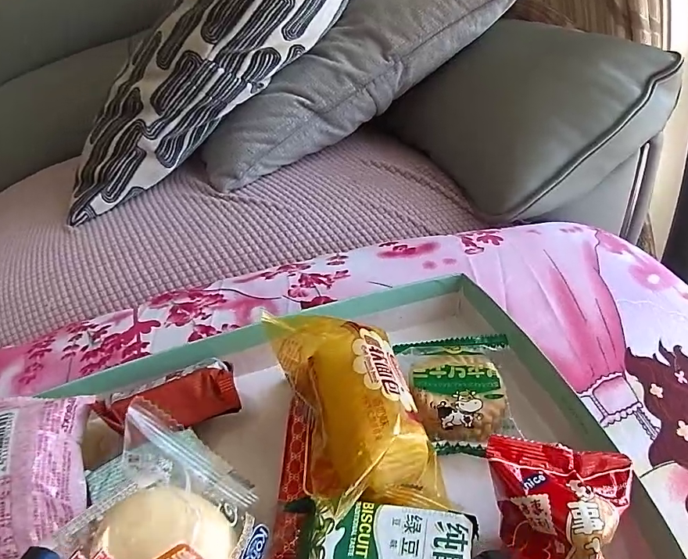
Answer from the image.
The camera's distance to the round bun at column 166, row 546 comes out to 13cm.
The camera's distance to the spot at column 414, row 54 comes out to 46cm.
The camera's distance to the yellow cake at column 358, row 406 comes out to 17cm.
